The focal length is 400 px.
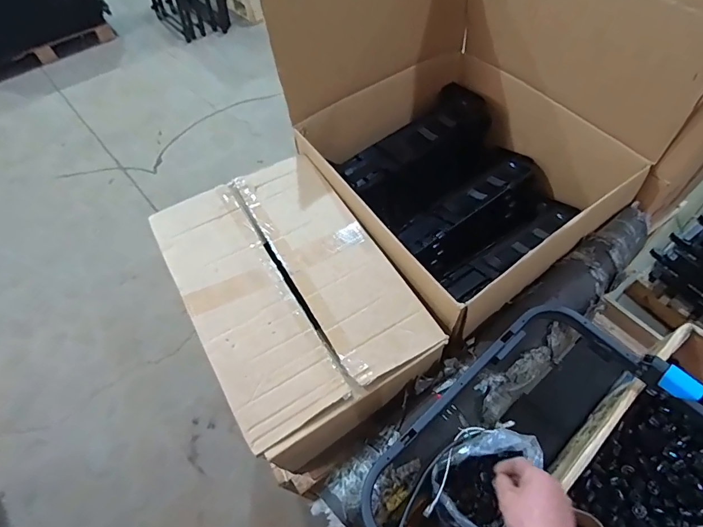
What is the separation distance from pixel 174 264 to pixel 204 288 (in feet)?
0.30

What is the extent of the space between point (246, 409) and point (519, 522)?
405 mm

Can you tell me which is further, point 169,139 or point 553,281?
point 169,139

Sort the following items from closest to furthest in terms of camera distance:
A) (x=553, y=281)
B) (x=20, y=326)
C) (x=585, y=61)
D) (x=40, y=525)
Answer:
(x=553, y=281), (x=585, y=61), (x=40, y=525), (x=20, y=326)

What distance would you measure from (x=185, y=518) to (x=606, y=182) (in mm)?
1623

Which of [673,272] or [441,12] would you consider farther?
[673,272]

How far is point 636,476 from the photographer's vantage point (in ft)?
2.12

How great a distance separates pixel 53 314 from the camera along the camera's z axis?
187.0cm

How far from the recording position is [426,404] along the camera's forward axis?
2.069 feet

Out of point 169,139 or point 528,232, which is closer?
point 528,232

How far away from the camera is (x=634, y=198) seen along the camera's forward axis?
824 mm

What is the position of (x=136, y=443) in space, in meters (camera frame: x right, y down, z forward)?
(-0.769, 0.657, 1.505)

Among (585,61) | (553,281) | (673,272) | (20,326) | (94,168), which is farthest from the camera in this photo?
(94,168)

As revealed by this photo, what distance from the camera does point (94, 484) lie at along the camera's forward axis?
1446 mm

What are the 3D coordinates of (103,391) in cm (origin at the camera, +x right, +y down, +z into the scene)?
(-93.8, 49.7, 161.3)

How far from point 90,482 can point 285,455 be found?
4.137 feet

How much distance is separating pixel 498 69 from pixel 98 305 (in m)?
1.84

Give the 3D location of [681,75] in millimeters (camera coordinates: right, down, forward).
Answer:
(571, -324, 657)

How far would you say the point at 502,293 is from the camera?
0.71 meters

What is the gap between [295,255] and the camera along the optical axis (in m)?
0.77

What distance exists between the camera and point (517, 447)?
0.62 m

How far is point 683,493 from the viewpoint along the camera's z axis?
0.62 m

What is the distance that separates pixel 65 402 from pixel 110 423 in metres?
0.36
